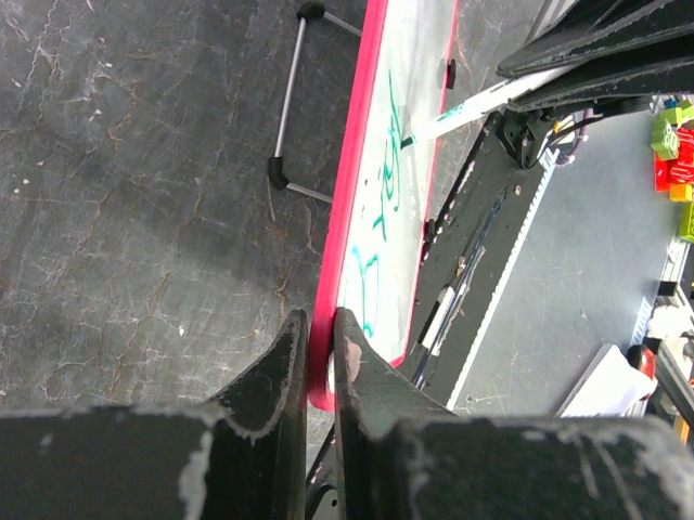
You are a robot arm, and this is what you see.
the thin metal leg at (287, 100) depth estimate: 37.0cm
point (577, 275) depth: 65.6cm
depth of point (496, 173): 54.1cm
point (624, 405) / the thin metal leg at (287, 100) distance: 61.7cm
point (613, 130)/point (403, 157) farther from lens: Point (613, 130)
